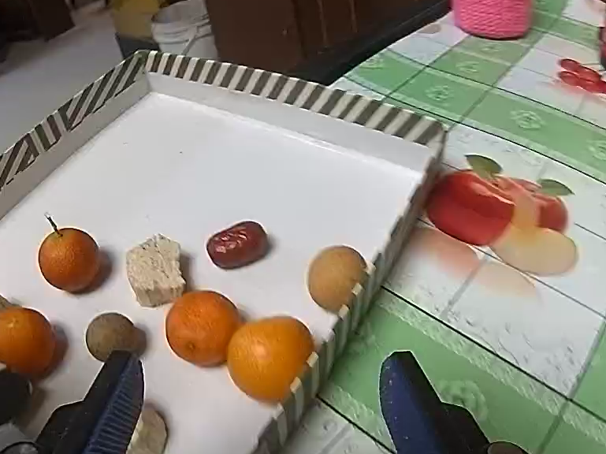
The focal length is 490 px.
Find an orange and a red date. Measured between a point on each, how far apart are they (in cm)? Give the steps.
Orange: at (204, 319), depth: about 18.7 cm
Red date: at (239, 244), depth: about 22.4 cm
Offset in the image plane: about 3.1 cm
Depth offset = 22.4 - 18.7 = 3.7 cm
Distance = sqrt(offset in the image plane^2 + depth offset^2) = sqrt(3.1^2 + 3.7^2) = 4.8 cm
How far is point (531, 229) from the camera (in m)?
0.22
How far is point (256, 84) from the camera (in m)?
0.29
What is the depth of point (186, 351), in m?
0.19
